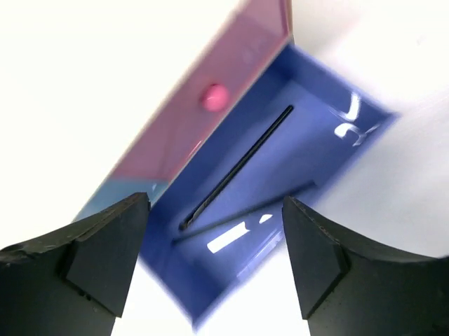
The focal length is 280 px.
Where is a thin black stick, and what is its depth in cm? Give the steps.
Location: (193, 215)
Endpoints: (179, 230), (292, 107)
Size in pixels = √((292 − 179)² + (230 − 107)²) = 167 px
Actual size ≈ 17.8 cm
Depth = focal length × actual size ÷ size in pixels = 280 × 17.8 ÷ 167 = 29.8 cm
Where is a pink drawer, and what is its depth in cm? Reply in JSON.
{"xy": [256, 35], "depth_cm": 17.1}
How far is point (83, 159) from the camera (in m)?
0.159
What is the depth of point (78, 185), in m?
0.158
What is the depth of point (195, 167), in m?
0.305
